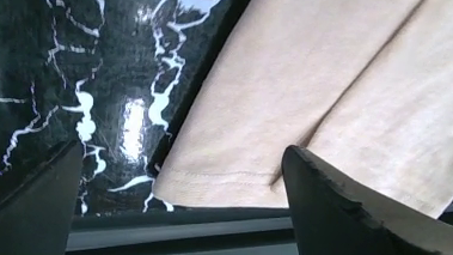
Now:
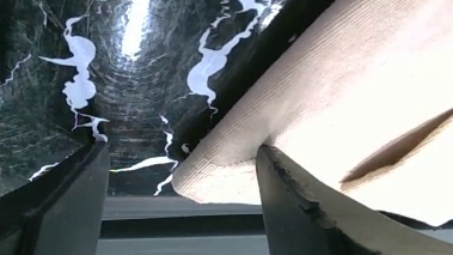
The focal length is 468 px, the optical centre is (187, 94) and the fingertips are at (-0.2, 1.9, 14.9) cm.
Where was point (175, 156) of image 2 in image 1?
[151, 174]
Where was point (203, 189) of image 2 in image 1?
[172, 192]
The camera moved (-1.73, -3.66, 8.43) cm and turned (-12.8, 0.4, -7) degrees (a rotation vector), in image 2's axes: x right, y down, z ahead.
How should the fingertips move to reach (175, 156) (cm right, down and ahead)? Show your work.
Same point in image 1: (151, 174)
Lens distortion: small
With the camera's turn undone = (151, 174) rotated by (12.8, -0.4, 7) degrees = (145, 64)
Parallax in y = 64 - 156 = -92 px
Pixels from centre = 64 - 94 = -30 px
Depth = (focal length · move down - pixels from centre · move ahead) / parallax = (468 · (-3.66) - (-30) · 8.43) / (-92) = (-1712.88 - (-252.9)) / (-92) = -1459.98 / (-92) = 15.9 cm
Right of the camera = (x - centre x) · depth / focal length = (175 - 187) · 15.9 / 468 = -0.4 cm
Down from the camera = (y - centre y) · depth / focal length = (156 - 94) · 15.9 / 468 = 2.1 cm
Offset = (right, down, depth) - fingertips = (-0.4, 2.1, 15.9) - (-0.2, 1.9, 14.9) = (-0.2, 0.2, 1.0) cm
Is that point where the fingertips would close? yes
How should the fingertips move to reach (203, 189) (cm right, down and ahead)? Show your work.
Same point in image 1: (172, 192)
Lens distortion: small
With the camera's turn undone = (172, 192) rotated by (12.8, -0.4, 7) degrees = (164, 84)
Parallax in y = 84 - 189 = -105 px
Pixels from centre = 84 - 94 = -10 px
Depth = (focal length · move down - pixels from centre · move ahead) / parallax = (468 · (-3.66) - (-10) · 8.43) / (-105) = (-1712.88 - (-84.3)) / (-105) = -1628.58 / (-105) = 15.5 cm
Right of the camera = (x - centre x) · depth / focal length = (203 - 187) · 15.5 / 468 = 0.5 cm
Down from the camera = (y - centre y) · depth / focal length = (189 - 94) · 15.5 / 468 = 3.1 cm
Offset = (right, down, depth) - fingertips = (0.5, 3.1, 15.5) - (-0.2, 1.9, 14.9) = (0.7, 1.2, 0.6) cm
Is that point where the fingertips would close? maybe
